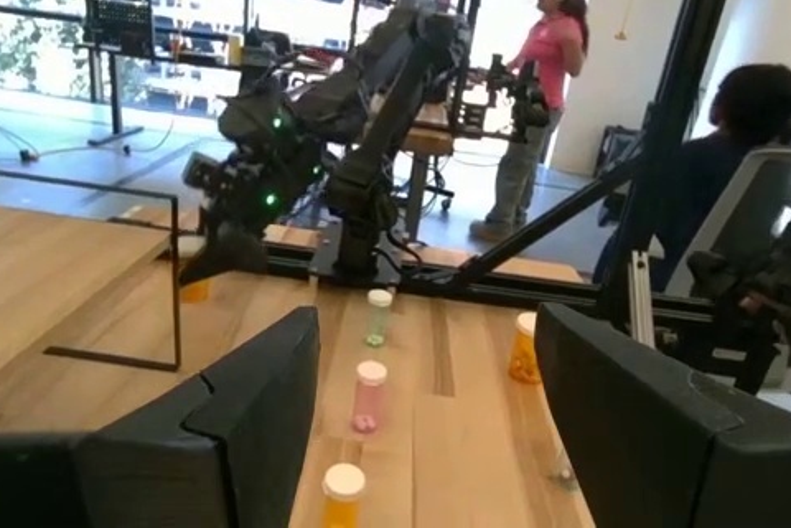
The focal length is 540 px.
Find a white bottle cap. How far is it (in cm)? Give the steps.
Position in the image: (345, 477)
Opposite edges: (323, 482), (365, 482)
Size in pixels = 365 − 323 = 42 px
Actual size ≈ 2.7 cm
Depth = focal length × actual size ÷ size in pixels = 540 × 2.7 ÷ 42 = 34.7 cm
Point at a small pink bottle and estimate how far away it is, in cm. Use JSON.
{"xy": [369, 368], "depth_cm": 47.5}
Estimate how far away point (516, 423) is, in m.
0.522
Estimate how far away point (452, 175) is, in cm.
400.9
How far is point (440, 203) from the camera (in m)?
3.673
